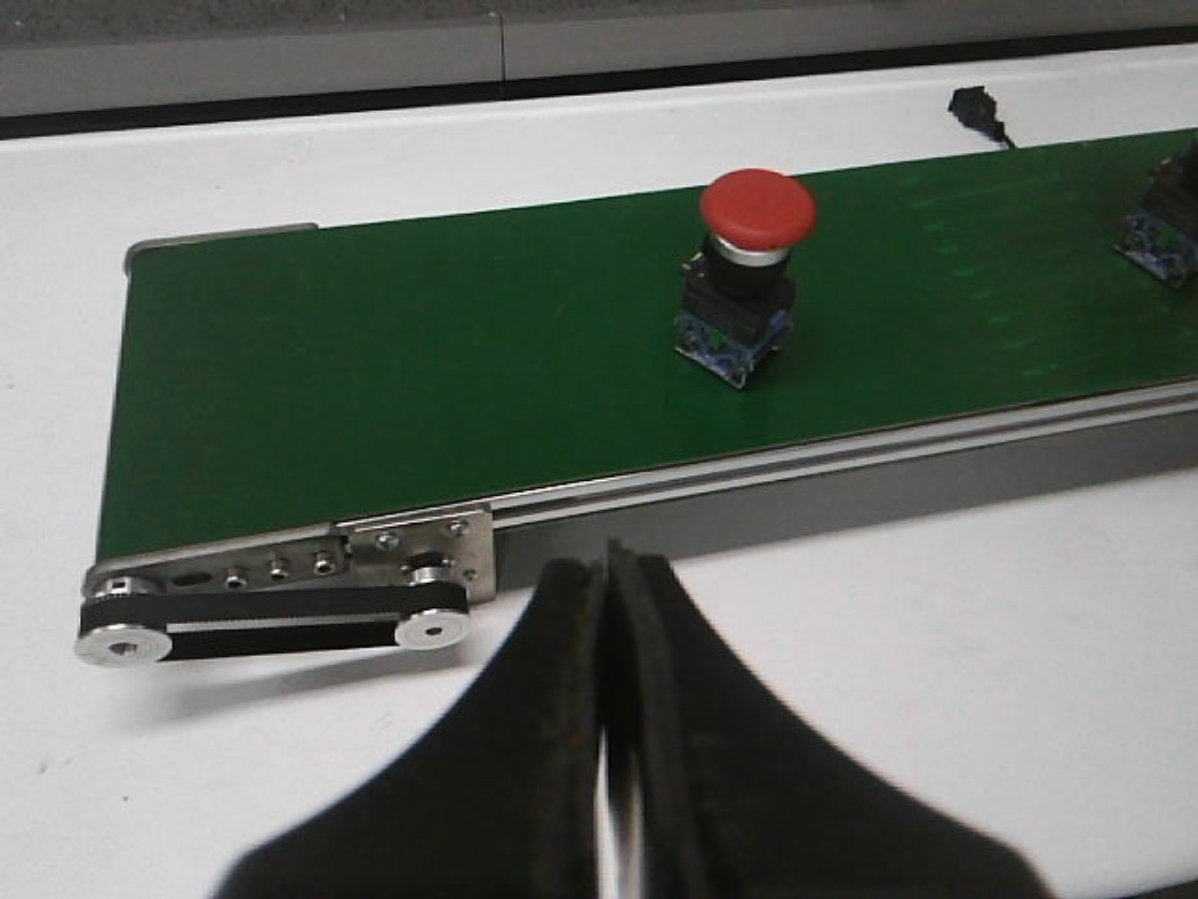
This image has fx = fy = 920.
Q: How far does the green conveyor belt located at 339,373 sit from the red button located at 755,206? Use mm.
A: Around 168 mm, point to point.
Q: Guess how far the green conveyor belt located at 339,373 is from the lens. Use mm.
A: About 352 mm from the camera.
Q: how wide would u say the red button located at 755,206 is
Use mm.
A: Best guess: 37 mm.
